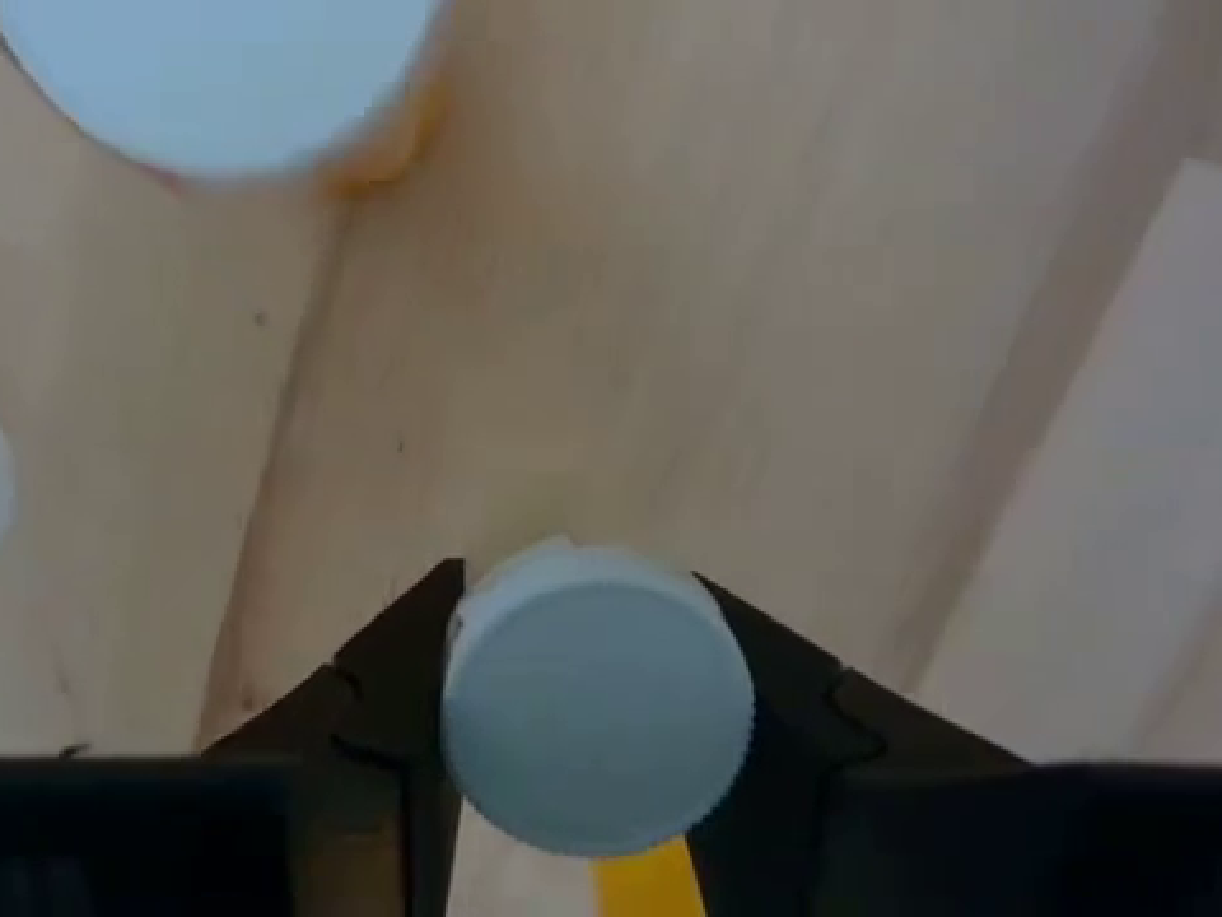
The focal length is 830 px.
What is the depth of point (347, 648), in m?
0.08
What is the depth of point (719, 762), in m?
0.07
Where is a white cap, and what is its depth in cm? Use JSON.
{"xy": [596, 699], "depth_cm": 7.1}
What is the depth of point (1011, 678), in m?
0.17
